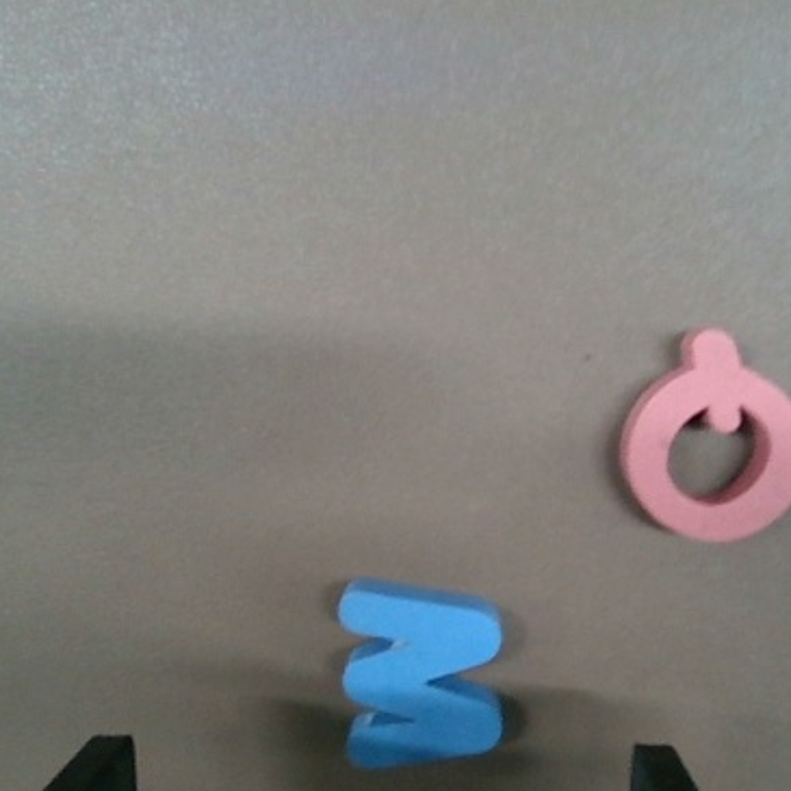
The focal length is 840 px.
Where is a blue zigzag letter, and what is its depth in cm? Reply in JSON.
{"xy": [421, 675], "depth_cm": 16.5}
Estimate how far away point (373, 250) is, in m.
0.15
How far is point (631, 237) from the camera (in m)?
0.15
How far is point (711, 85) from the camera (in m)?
0.14
